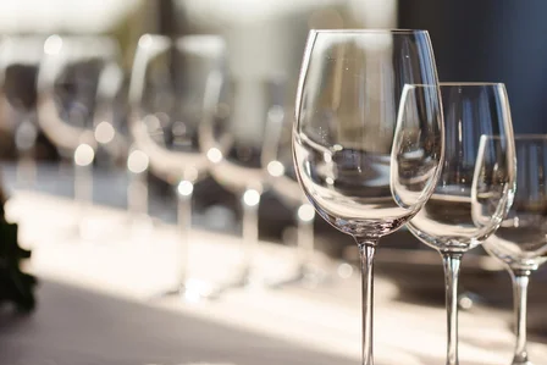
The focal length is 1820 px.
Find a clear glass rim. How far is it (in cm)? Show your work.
Pixel: (369, 31)
Edges: (310, 31), (426, 31)
Apparent size = 426 - 310 = 116 px
Actual size ~ 6.9 cm
Distance from the camera = focal length * actual size / apparent size = 1820 * 6.9 / 116 = 108.3 cm
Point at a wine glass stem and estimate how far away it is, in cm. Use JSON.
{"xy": [366, 318], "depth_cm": 109.0}
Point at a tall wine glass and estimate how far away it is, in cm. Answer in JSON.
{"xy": [366, 159], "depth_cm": 107.1}
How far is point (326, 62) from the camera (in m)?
1.080
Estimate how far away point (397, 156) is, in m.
1.075
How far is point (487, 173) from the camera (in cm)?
117.2
